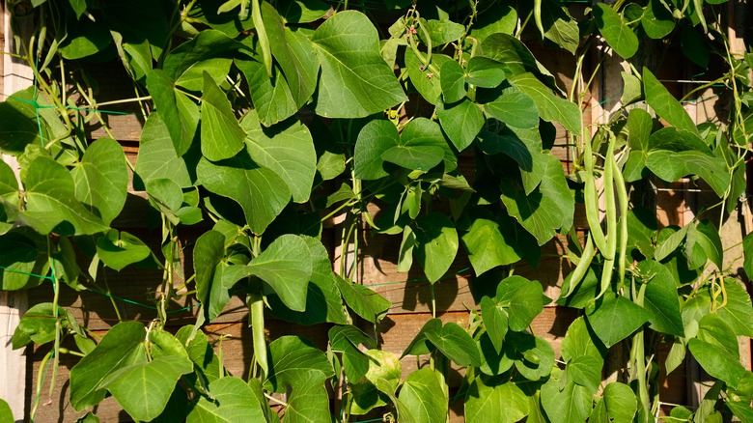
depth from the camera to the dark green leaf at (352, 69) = 1.24 m
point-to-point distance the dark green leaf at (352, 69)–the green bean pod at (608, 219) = 0.37 m
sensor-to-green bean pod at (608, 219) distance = 1.34 m
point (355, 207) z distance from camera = 1.33 m
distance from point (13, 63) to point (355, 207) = 0.43 m
